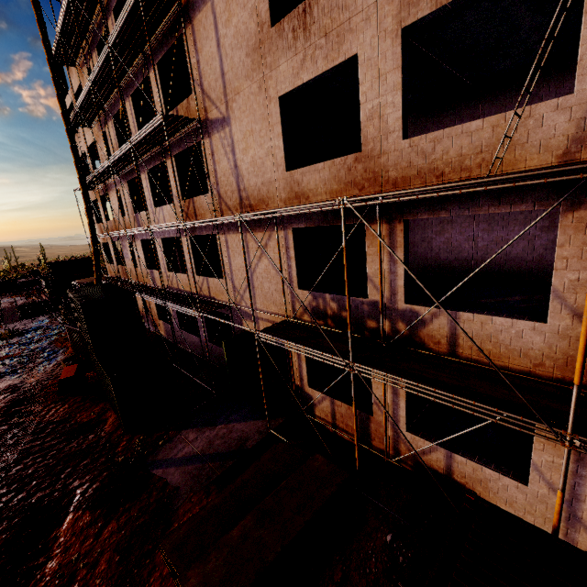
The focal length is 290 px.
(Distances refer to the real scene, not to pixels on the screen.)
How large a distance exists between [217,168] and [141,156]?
742cm

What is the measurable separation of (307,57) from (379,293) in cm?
680

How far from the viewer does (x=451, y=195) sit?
244 inches

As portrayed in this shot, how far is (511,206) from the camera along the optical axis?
5.72m

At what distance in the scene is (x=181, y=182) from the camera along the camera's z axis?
15219mm

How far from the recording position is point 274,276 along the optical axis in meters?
11.4

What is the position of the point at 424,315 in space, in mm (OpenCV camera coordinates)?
(3269, 562, 7340)

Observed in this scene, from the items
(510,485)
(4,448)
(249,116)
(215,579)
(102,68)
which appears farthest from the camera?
(102,68)

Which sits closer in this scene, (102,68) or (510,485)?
(510,485)

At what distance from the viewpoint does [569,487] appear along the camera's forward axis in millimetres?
6184

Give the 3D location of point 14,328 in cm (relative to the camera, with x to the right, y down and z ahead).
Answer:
(-2876, 364, 3022)

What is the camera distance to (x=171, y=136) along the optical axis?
1373cm

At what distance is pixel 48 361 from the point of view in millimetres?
21250

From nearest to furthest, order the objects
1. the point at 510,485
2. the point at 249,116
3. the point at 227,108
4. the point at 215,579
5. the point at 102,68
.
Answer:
the point at 215,579, the point at 510,485, the point at 249,116, the point at 227,108, the point at 102,68

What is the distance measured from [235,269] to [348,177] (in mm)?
6990

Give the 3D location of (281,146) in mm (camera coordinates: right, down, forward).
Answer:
(-403, -4792, 9555)

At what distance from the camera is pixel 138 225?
21016 mm

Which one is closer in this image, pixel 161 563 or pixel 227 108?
pixel 161 563

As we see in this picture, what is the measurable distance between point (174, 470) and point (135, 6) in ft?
55.9

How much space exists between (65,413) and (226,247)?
454 inches

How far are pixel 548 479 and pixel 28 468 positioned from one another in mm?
16460

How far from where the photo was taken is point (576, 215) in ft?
16.8

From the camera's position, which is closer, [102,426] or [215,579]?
[215,579]
